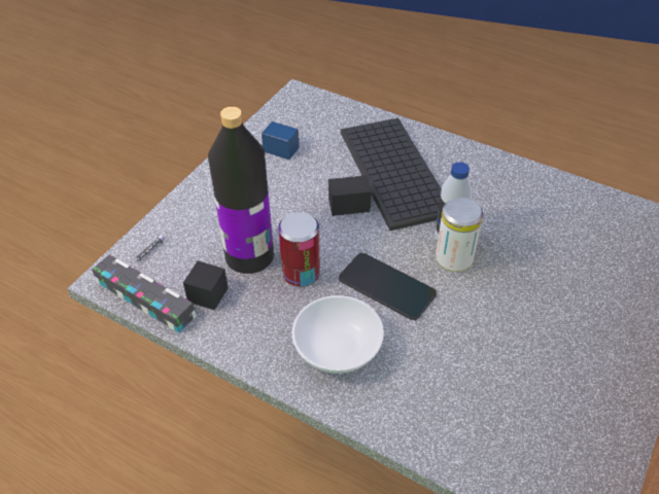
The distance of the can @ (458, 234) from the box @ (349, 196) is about 233 millimetres.
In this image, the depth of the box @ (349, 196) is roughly 1306 millimetres.
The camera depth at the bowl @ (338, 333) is 1151 millimetres.
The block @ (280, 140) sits 1420 millimetres from the camera.
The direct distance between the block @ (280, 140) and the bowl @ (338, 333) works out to 457 millimetres.
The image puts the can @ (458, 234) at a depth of 1172 millimetres.
